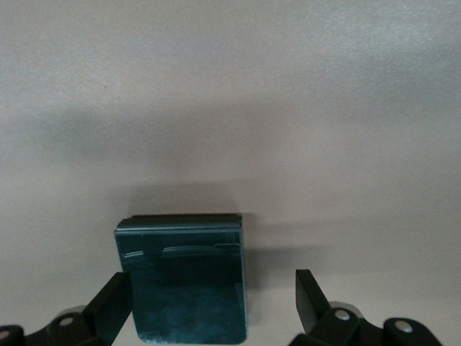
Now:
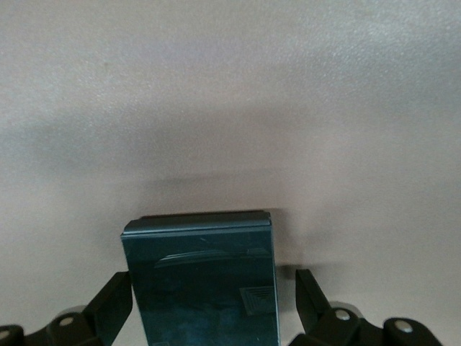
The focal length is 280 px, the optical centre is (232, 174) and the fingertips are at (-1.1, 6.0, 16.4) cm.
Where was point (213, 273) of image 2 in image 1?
[191, 264]
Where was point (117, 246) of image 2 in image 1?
[111, 240]
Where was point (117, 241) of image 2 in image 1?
[111, 236]
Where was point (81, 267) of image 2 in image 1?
[79, 258]
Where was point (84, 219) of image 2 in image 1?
[83, 216]
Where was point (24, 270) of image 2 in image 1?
[28, 258]
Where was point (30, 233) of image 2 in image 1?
[35, 226]
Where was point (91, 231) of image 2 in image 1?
[88, 226]
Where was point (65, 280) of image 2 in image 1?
[64, 268]
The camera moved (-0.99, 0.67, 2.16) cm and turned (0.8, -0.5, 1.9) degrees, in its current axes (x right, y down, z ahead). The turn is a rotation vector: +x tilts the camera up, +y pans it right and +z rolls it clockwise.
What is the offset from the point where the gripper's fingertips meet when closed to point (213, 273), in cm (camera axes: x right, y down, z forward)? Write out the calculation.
Same point in image 1: (191, 264)
Lens distortion: small
With the camera's turn undone = (191, 264) rotated by (-0.8, 0.5, -1.9) degrees = (196, 269)
Disparity in x = 196 - 213 = -17 px
Pixels from centre = 196 - 232 = -36 px
Depth = (focal length * move right - pixels from centre * move ahead) / disparity = (280 * (-0.99) - (-36) * 2.16) / (-17) = (-277.2 - (-77.76)) / (-17) = -199.44 / (-17) = 11.7 cm
Right of the camera = (x - centre x) * depth / focal length = (213 - 232) * 11.7 / 280 = -0.8 cm
Down from the camera = (y - centre y) * depth / focal length = (273 - 174) * 11.7 / 280 = 4.1 cm
From the fingertips = (right, down, depth) - fingertips = (-0.8, 4.1, 11.7) - (-1.1, 6.0, 16.4) = (0.3, -1.9, -4.7) cm
Between the fingers? no
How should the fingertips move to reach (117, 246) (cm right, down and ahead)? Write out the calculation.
Same point in image 1: (111, 240)
Lens distortion: small
With the camera's turn undone = (111, 240) rotated by (-0.8, 0.5, -1.9) degrees = (116, 248)
Disparity in y = 248 - 246 = 2 px, too small to triangulate
Estimated depth: about 14.7 cm
Right of the camera = (x - centre x) * depth / focal length = (117 - 232) * 14.7 / 280 = -6.0 cm
Down from the camera = (y - centre y) * depth / focal length = (246 - 174) * 14.7 / 280 = 3.8 cm
From the fingertips = (right, down, depth) - fingertips = (-6.0, 3.8, 14.7) - (-1.1, 6.0, 16.4) = (-4.9, -2.2, -1.7) cm
Between the fingers? no
